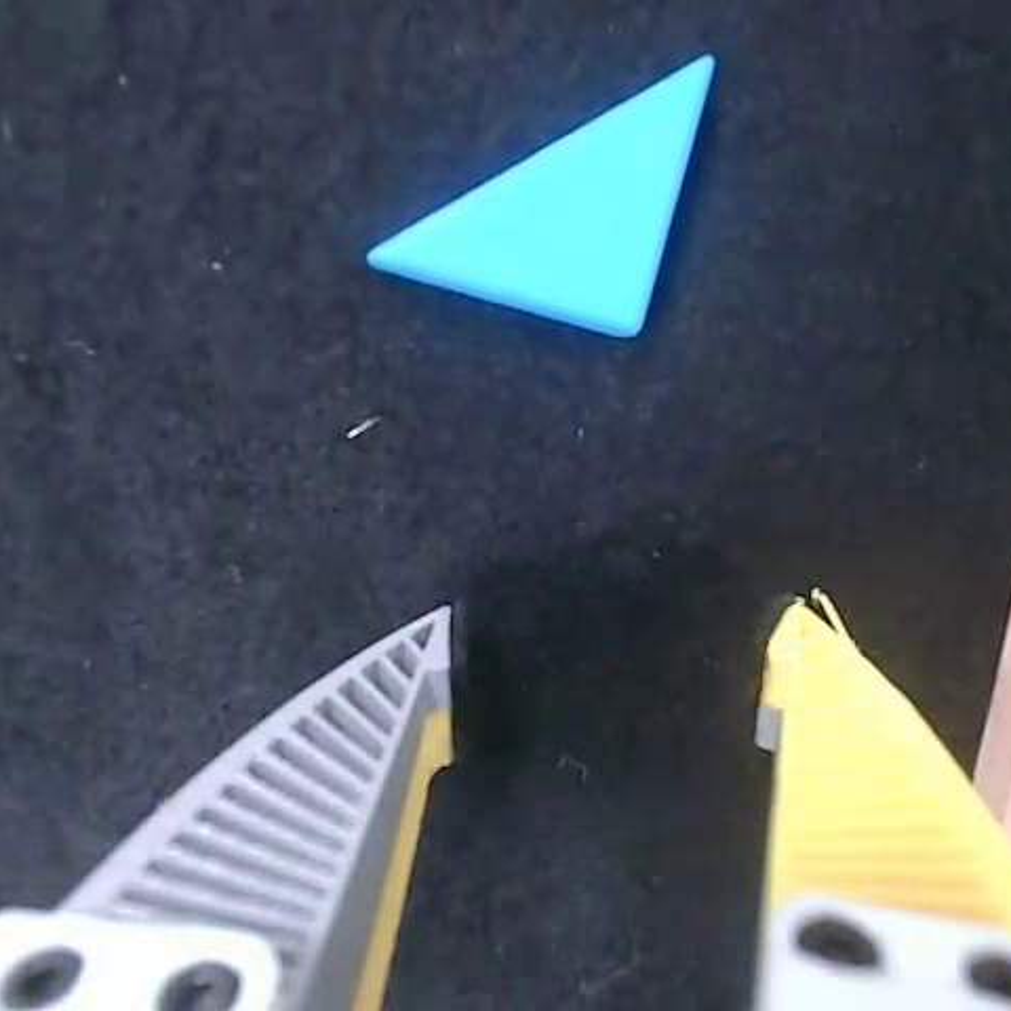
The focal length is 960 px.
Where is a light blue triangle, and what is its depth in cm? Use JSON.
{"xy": [567, 211], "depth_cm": 11.7}
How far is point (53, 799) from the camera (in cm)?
12.5
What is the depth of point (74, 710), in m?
0.12
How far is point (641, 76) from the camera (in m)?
0.12
